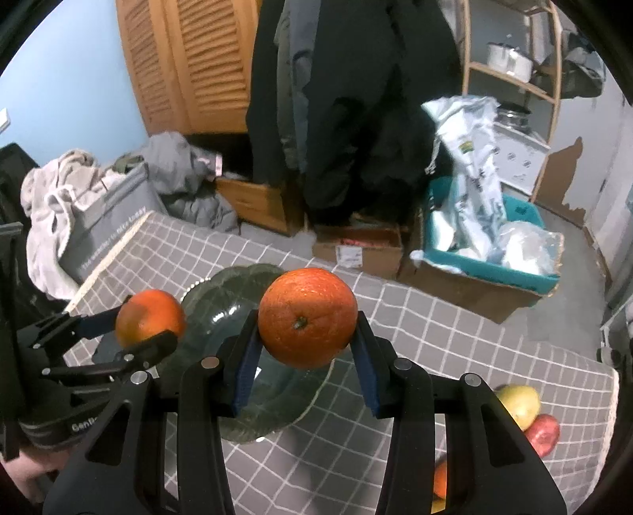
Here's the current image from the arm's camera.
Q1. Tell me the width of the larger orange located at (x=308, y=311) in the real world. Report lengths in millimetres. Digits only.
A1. 40

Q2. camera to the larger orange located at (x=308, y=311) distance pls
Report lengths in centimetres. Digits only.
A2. 8.8

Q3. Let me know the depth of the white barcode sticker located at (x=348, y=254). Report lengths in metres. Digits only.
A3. 0.704

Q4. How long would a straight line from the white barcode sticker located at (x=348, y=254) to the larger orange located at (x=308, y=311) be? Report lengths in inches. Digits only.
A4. 24.7

